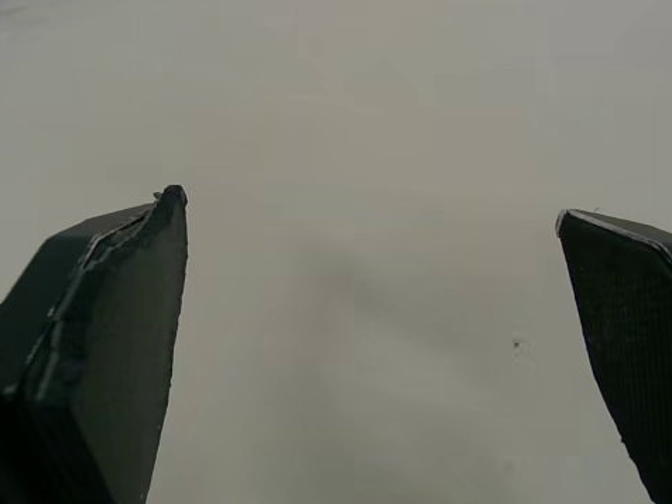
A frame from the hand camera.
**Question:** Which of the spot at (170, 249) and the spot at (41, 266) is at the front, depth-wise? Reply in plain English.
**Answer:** Between the spot at (170, 249) and the spot at (41, 266), the lens is nearest to the spot at (41, 266).

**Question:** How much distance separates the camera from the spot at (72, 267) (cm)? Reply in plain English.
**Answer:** The spot at (72, 267) sits 6.6 cm from the camera.

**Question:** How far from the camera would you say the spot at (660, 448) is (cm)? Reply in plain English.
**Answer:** From the viewpoint of this photo, the spot at (660, 448) is 7.0 cm away.

